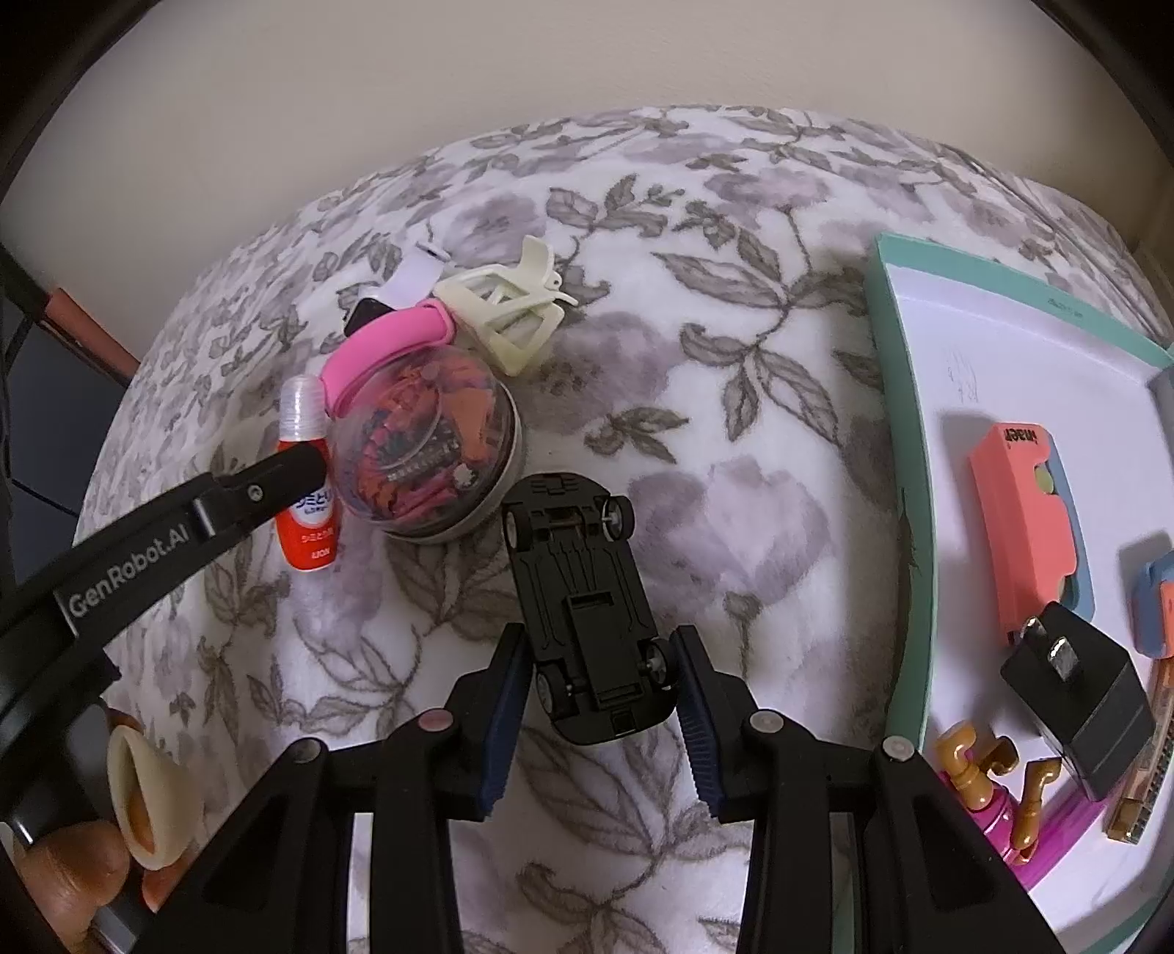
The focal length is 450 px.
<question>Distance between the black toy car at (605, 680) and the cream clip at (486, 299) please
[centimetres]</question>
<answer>I get 14.3 cm.</answer>
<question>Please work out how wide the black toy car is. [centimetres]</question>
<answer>It's about 3.1 cm across.</answer>
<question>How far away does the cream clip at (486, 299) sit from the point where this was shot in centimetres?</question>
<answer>15.8 cm from the camera.</answer>
